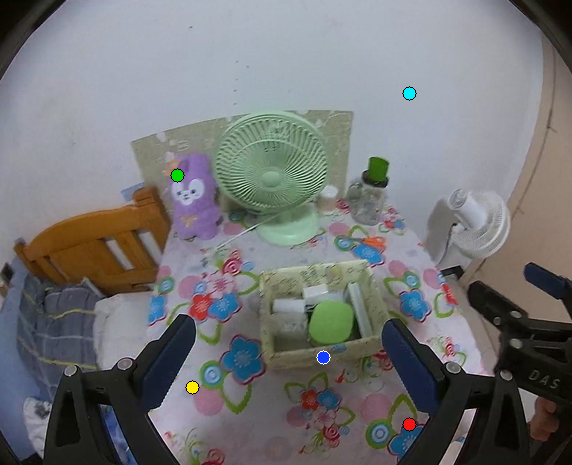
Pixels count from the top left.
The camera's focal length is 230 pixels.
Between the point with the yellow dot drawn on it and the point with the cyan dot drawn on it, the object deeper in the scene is the point with the cyan dot drawn on it.
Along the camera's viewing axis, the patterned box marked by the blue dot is 11 inches out.
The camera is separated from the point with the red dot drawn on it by 9 inches.
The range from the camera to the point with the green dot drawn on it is 20 inches.
